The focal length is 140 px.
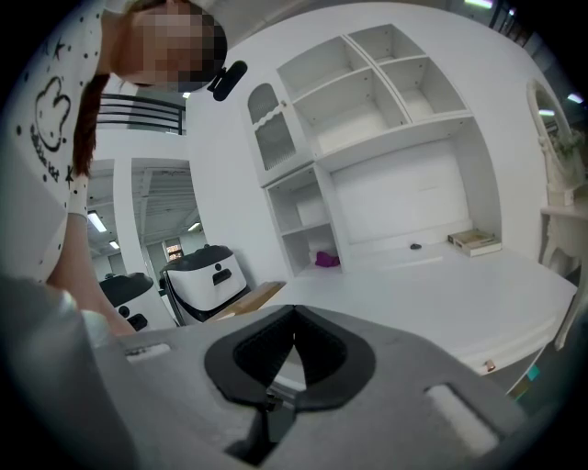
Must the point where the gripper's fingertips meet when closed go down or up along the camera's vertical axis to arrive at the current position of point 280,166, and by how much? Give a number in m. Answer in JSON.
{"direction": "up", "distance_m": 0.360}

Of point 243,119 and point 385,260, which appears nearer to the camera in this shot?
point 385,260

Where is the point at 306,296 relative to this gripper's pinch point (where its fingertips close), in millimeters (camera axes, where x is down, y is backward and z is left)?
(178, -392, -48)

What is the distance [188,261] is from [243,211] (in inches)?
22.14

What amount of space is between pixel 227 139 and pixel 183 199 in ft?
9.23

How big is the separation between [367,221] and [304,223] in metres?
0.37

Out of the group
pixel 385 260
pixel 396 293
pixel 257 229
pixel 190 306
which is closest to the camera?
pixel 396 293

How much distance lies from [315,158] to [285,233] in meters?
0.36

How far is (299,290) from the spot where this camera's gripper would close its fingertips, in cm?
49.0

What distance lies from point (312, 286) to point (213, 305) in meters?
0.70

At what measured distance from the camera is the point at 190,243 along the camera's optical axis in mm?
5141

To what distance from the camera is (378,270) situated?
19.59 inches

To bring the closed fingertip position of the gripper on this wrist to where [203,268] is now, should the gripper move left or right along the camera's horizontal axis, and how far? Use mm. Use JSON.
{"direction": "left", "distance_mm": 603}

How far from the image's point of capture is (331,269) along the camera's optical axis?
2.186 ft

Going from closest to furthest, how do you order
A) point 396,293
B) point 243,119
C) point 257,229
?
1. point 396,293
2. point 243,119
3. point 257,229

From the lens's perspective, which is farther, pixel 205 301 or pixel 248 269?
pixel 248 269

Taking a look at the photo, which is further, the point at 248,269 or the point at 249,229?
the point at 248,269

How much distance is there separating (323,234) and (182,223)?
575.4cm

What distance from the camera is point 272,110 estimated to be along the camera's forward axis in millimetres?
528

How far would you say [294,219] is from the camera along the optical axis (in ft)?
2.65

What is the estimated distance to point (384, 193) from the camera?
1.994ft

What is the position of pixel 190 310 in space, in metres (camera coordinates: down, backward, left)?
(0.495, -0.720, 0.693)

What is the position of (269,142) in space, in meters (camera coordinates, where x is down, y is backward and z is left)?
(-0.440, -0.576, 0.122)

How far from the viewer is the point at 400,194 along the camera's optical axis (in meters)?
0.57

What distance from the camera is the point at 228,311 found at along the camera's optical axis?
0.69 meters

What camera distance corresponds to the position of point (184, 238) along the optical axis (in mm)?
5180

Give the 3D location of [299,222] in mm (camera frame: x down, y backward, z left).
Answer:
(-83, -852, -27)
